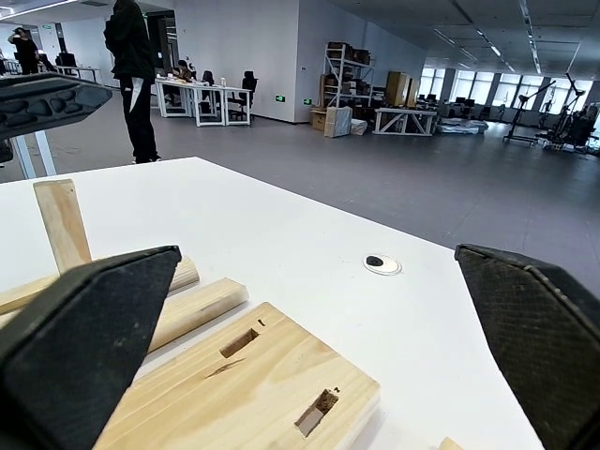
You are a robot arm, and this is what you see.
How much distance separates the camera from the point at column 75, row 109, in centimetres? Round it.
19 cm
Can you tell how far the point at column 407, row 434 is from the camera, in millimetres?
214 mm
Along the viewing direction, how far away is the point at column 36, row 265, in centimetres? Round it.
36 cm
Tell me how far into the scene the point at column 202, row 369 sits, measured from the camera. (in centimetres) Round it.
22 cm
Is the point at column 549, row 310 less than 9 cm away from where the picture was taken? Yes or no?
yes
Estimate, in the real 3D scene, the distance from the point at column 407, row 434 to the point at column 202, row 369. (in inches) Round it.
6 in
